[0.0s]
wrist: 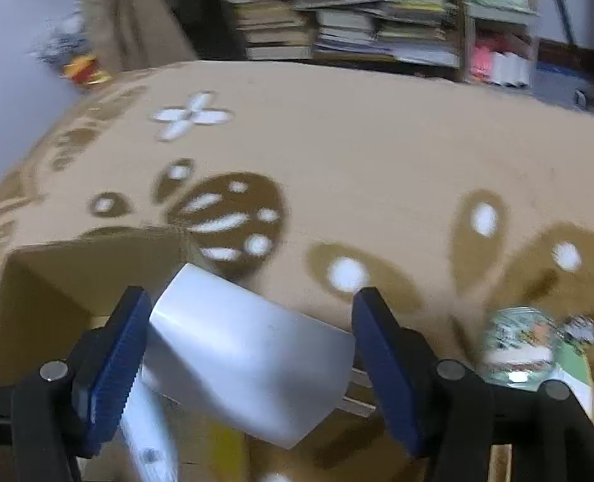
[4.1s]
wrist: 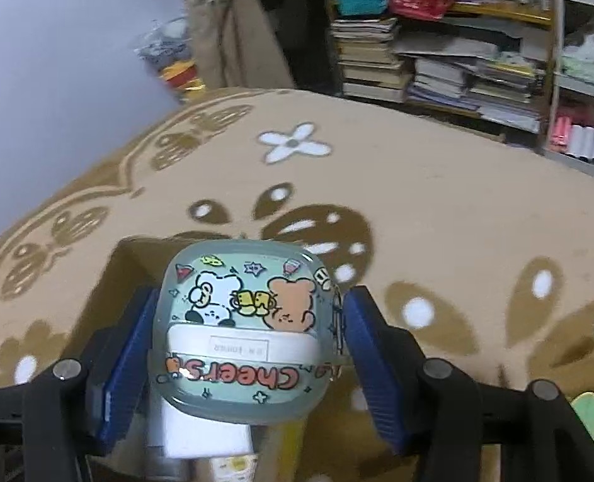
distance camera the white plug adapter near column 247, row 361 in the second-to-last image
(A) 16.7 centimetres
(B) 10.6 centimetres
B
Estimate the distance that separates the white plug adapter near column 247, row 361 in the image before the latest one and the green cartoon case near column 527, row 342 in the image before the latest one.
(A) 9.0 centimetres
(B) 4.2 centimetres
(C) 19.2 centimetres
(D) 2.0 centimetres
C
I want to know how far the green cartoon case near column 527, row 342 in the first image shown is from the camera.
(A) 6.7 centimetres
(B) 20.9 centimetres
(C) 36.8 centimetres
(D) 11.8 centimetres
B
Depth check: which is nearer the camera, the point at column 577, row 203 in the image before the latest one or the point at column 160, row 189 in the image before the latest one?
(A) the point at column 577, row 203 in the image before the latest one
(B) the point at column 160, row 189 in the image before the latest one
A
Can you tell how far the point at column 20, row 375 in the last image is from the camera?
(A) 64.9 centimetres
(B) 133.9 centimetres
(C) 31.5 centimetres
C
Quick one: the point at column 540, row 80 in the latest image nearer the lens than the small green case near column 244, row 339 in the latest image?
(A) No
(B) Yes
A
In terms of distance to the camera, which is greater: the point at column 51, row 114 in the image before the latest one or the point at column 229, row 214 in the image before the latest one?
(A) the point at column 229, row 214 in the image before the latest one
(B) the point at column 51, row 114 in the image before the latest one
B
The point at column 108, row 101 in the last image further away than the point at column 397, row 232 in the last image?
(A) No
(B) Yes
B
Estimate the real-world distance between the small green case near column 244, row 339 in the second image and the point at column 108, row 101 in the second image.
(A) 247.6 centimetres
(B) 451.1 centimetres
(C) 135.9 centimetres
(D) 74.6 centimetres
C
